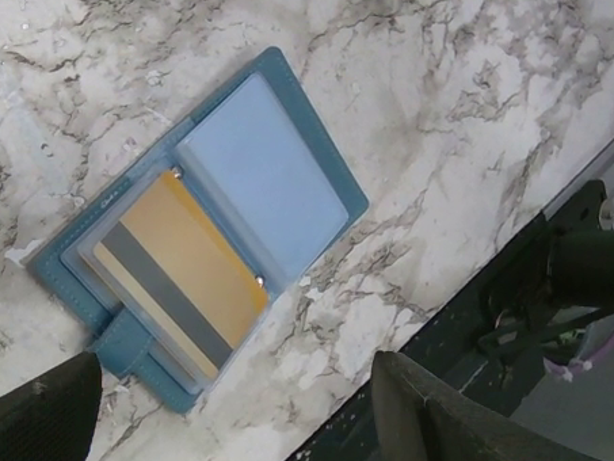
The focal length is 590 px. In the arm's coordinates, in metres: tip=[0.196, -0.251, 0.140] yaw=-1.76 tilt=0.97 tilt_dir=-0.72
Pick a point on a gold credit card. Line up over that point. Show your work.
Gold credit card: at (168, 259)
Spot straight below the gripper: (64, 314)
Offset right in the image ≈ 0.042 m
Offset up in the image ≈ 0.023 m
Image right, in the arm's axes = (cos(yaw), sin(yaw)) = (cos(-1.76), sin(-1.76)) = (-0.188, -0.982)
Image up, in the arm's axes = (-sin(yaw), cos(yaw)) = (0.982, -0.188)
Move = offset right × image right + offset up × image up = 0.042 × (-0.188, -0.982) + 0.023 × (0.982, -0.188) = (0.015, -0.046) m
Target = tip + move = (0.196, -0.251) + (0.015, -0.046) = (0.211, -0.297) m
Length of the move = √(0.015² + (-0.046)²) = 0.048 m
Lined up already (within 0.02 m)? 0.048 ≥ 0.02, so no
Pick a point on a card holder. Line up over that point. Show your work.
Card holder: at (264, 191)
Spot straight below the gripper: (64, 314)
Offset right in the image ≈ 0.097 m
Offset up in the image ≈ 0.056 m
Image right, in the arm's axes = (cos(yaw), sin(yaw)) = (cos(-1.76), sin(-1.76)) = (-0.188, -0.982)
Image up, in the arm's axes = (-sin(yaw), cos(yaw)) = (0.982, -0.188)
Move = offset right × image right + offset up × image up = 0.097 × (-0.188, -0.982) + 0.056 × (0.982, -0.188) = (0.037, -0.106) m
Target = tip + move = (0.196, -0.251) + (0.037, -0.106) = (0.233, -0.357) m
Length of the move = √(0.037² + (-0.106)²) = 0.112 m
Lined up already (within 0.02 m)? 0.112 ≥ 0.02, so no
